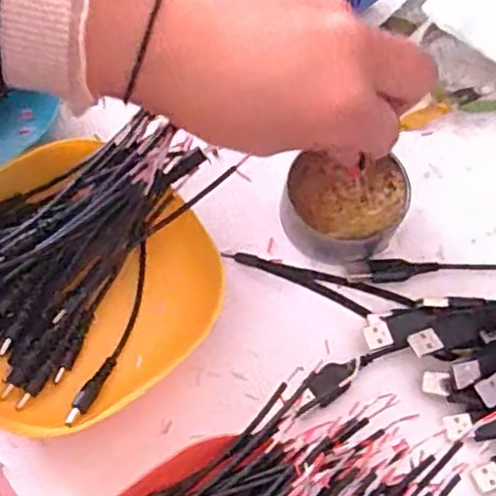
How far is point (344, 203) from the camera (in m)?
0.344
